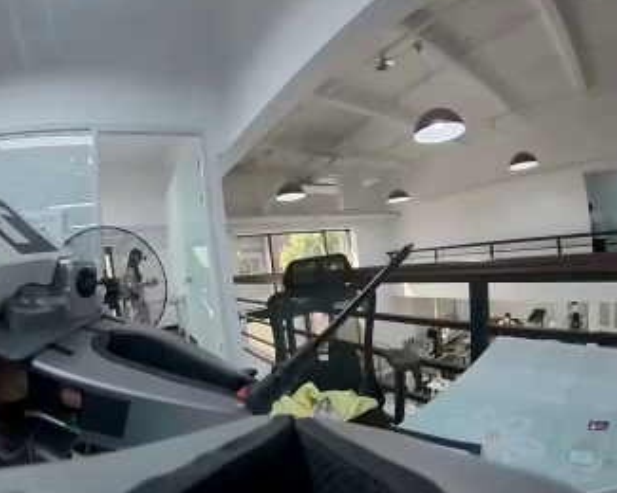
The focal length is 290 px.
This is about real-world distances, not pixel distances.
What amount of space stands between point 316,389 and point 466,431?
76.5cm

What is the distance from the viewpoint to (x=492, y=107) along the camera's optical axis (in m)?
4.705

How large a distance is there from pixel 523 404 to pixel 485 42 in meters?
4.738

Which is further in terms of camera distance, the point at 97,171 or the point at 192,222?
the point at 192,222

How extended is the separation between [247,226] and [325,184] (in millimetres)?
1751

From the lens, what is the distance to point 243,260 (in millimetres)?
5284

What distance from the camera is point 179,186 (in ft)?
9.751

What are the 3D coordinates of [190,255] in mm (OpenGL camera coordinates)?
(-1279, -79, -2959)

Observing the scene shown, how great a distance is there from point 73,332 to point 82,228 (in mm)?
2424

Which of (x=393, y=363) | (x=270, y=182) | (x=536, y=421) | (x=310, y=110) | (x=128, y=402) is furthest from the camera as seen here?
(x=270, y=182)

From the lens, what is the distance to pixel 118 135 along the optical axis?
211.1 centimetres

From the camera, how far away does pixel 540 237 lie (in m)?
4.903

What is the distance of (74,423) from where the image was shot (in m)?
0.089

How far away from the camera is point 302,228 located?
5877 millimetres

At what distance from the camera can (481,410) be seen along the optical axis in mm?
436

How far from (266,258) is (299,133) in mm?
2476

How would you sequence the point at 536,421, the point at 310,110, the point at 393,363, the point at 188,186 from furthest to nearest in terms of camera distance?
1. the point at 310,110
2. the point at 188,186
3. the point at 393,363
4. the point at 536,421

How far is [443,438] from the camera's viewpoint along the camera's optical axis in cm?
36.8

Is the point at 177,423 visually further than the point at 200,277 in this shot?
No

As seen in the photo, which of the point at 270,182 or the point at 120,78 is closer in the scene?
the point at 120,78

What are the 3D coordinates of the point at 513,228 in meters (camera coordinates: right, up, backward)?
(4.286, 0.448, -5.368)

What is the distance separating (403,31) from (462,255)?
4941 mm

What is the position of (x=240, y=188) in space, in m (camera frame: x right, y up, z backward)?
(-1.263, 1.094, -5.223)
